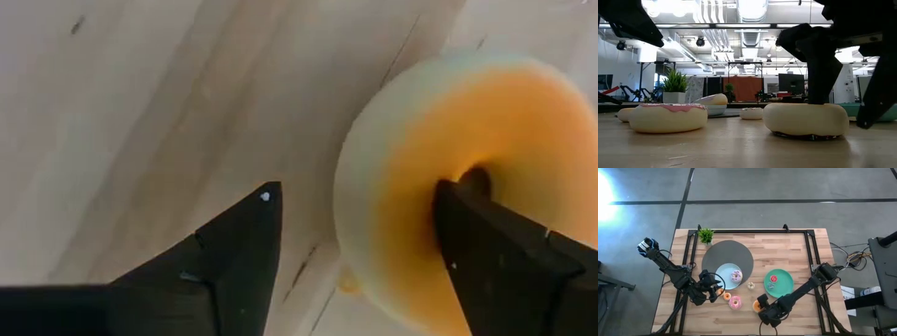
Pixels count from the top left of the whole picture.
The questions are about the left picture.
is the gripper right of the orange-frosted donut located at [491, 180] no
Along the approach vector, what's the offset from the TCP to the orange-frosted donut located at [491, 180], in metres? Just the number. 0.005
